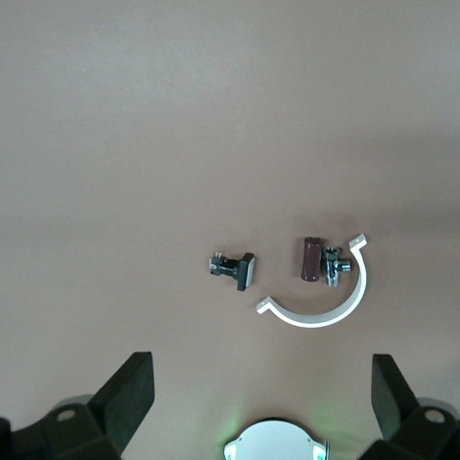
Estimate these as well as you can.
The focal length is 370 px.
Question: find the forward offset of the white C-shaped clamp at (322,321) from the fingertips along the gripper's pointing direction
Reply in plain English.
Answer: Still 411 millimeters.

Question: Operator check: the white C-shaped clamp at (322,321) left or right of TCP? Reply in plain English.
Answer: Right, that's it.

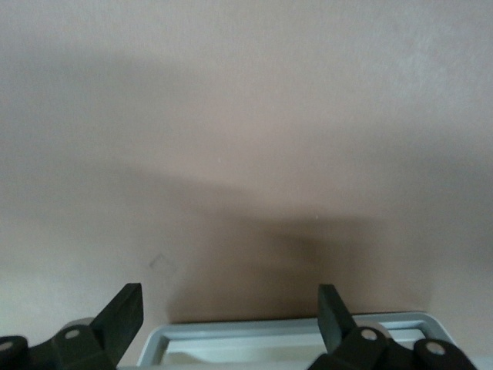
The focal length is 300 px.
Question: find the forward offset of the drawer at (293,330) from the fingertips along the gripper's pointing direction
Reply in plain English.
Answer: Still 122 millimeters.

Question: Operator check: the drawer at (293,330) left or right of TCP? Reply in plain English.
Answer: Right, that's it.

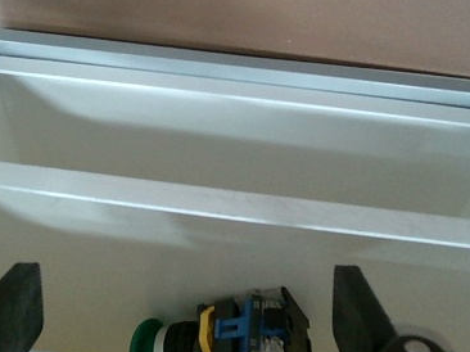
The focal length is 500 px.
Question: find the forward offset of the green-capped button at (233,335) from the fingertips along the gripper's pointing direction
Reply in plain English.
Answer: Still 42 millimeters.

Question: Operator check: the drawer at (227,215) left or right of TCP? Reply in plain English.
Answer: Right, that's it.

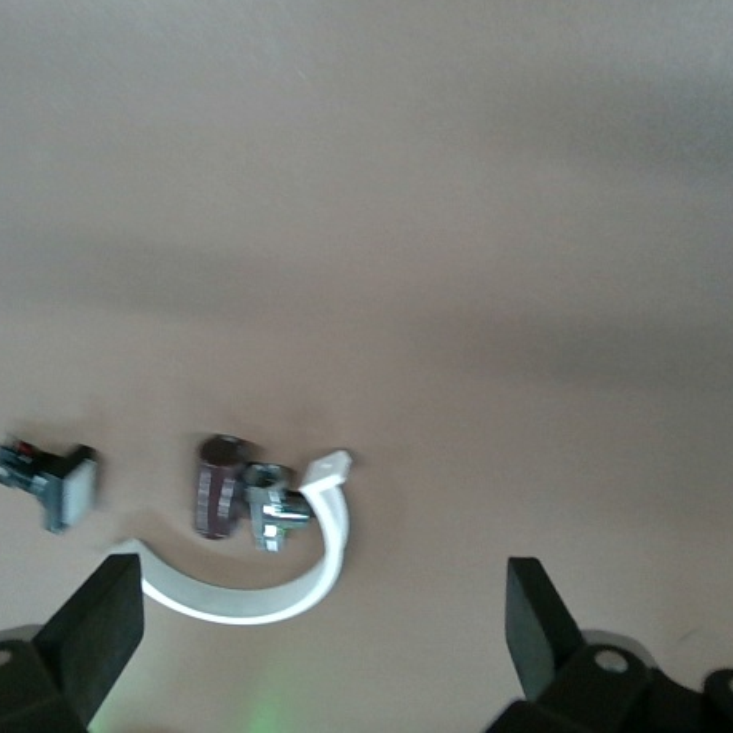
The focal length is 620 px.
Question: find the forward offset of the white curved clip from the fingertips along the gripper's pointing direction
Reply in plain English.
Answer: Still 255 millimeters.

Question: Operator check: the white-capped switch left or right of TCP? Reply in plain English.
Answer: Left, that's it.

